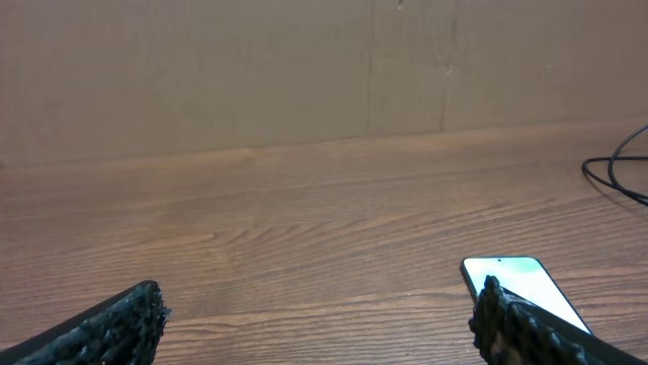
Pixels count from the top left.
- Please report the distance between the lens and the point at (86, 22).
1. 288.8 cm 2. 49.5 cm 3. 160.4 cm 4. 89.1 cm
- 2
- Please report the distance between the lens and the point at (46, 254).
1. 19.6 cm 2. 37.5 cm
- 2
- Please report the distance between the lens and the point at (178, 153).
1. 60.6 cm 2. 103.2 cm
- 1
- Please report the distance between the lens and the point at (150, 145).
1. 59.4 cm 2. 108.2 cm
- 1
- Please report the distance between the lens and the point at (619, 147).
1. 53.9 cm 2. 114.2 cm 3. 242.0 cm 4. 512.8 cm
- 1
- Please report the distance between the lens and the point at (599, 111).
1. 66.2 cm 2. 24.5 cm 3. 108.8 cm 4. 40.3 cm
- 1
